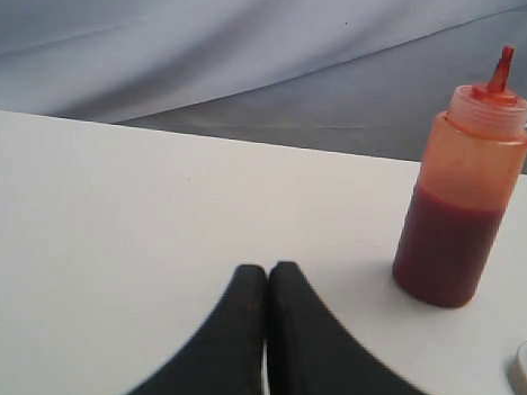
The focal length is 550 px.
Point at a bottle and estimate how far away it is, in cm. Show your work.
Position in the image: (461, 199)
Edge pixels: (432, 127), (520, 170)
Size in the image = √((520 - 432)² + (170 - 127)²) = 98 px
Real size ≈ 6.9 cm
Depth = focal length · real size / size in the image = 550 · 6.9 / 98 = 38.7 cm
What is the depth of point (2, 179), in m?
0.546
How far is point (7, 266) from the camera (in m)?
0.432
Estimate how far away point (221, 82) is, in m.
1.141
